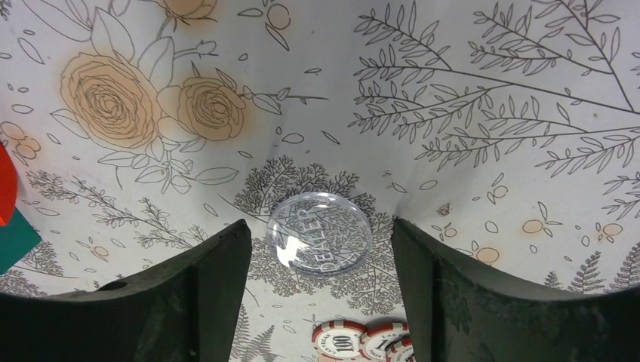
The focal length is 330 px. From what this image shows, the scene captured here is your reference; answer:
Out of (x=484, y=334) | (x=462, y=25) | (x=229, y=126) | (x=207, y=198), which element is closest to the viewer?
(x=484, y=334)

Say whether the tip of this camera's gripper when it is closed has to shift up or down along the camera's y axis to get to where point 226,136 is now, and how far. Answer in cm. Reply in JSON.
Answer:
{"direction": "up", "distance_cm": 3.8}

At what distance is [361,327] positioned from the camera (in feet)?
0.641

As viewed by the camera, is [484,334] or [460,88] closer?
[484,334]

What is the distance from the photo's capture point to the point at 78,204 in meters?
0.160

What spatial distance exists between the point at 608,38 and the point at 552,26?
0.72 inches

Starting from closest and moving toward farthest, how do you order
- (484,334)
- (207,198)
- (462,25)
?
(484,334), (462,25), (207,198)

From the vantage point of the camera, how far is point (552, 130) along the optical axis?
0.121m

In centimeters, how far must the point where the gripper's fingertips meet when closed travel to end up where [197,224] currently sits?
6.3

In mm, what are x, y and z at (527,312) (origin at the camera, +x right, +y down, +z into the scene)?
(33, 21, 52)

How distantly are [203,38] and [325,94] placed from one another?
0.047m

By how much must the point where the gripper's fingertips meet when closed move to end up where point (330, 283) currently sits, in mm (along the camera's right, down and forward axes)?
(5, 35, 28)

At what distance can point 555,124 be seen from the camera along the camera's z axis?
119 mm

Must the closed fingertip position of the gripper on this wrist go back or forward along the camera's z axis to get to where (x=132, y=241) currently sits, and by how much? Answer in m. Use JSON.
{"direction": "forward", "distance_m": 0.023}

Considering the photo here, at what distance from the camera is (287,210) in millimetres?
150

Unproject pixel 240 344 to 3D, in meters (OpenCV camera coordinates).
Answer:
(-0.056, 0.108, 0.220)

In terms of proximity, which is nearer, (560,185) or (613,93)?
(613,93)

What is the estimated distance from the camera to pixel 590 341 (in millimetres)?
44

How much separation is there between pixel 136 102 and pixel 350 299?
0.143 m

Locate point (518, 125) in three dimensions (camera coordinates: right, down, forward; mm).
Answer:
(73, -22, 120)

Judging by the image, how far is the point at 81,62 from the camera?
12.1cm

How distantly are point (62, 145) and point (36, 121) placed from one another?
0.013 metres

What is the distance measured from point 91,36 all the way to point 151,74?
2.2 centimetres

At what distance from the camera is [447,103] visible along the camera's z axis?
0.118 meters

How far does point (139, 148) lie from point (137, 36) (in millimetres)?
47

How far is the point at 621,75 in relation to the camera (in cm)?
10.8

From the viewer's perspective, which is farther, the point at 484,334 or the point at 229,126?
the point at 229,126
